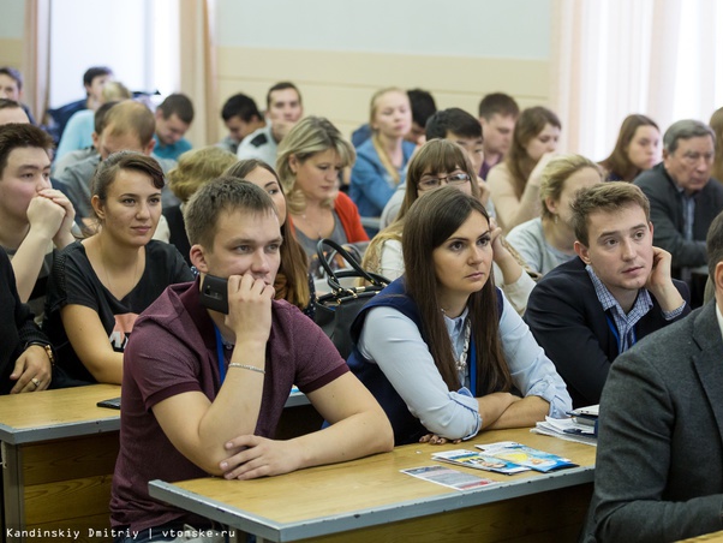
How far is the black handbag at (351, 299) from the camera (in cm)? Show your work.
Opposite edges: (384, 278), (341, 357)
Real span: about 27.0 cm
Apparent span = sqrt((384 - 341)^2 + (357 - 278)^2) = 90 px
Focal length: about 1190 px
Depth = focal length * real span / apparent span = 1190 * 27.0 / 90 = 357.0 cm
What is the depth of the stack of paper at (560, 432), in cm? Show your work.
Opposite edges: (532, 428), (596, 443)
Real span: about 16.1 cm
Apparent span = sqrt((596 - 532)^2 + (443 - 428)^2) = 66 px
Depth = focal length * real span / apparent span = 1190 * 16.1 / 66 = 290.3 cm
